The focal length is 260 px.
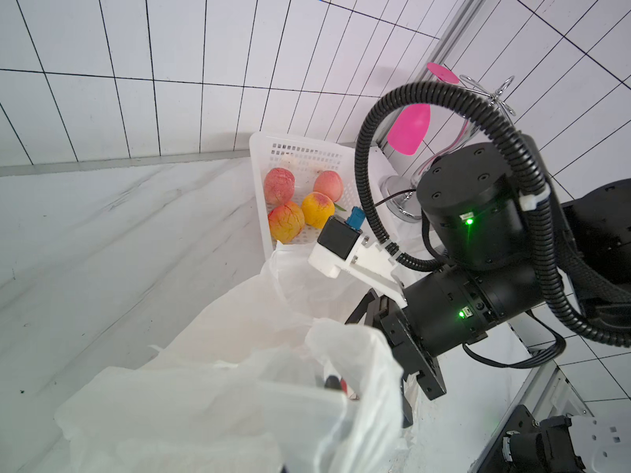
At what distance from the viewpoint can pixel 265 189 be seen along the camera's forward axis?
525mm

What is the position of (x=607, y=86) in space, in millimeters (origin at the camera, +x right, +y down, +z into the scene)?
(543, -262, 494)

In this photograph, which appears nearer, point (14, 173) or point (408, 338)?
point (408, 338)

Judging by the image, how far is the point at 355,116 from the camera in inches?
29.73

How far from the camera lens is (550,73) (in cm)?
55.3

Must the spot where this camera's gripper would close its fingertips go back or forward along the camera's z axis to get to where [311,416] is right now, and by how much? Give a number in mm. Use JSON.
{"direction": "back", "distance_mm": 21}

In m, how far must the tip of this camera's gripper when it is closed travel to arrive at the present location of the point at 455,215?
0.126

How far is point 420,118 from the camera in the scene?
603 millimetres

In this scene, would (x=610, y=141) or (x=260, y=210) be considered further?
(x=610, y=141)

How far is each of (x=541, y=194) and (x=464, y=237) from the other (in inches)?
1.73

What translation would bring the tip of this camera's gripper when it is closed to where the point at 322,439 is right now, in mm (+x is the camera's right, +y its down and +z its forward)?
(2, 21, 5)

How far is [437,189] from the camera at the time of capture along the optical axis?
178mm

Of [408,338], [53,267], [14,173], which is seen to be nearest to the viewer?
[408,338]

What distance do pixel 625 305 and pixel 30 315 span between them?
544mm

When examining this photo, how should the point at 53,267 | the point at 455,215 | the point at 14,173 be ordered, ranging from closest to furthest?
the point at 455,215
the point at 53,267
the point at 14,173

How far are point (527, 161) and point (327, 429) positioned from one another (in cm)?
14.8

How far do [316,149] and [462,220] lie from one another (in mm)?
449

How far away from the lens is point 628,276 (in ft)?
0.477

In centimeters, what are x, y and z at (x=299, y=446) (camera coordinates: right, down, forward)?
(-0.4, 4.8, 6.4)

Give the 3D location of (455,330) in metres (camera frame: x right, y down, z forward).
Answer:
(0.104, 0.066, 0.197)

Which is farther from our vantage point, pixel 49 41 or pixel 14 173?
pixel 14 173

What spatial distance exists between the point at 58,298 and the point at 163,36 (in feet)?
1.219

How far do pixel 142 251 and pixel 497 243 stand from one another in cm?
45.2

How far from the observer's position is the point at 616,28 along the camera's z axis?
18.57 inches

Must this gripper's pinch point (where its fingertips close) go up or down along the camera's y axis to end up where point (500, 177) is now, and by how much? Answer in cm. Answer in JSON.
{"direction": "up", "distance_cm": 8.2}

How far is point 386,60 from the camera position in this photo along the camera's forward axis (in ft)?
2.134

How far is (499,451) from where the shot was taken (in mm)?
467
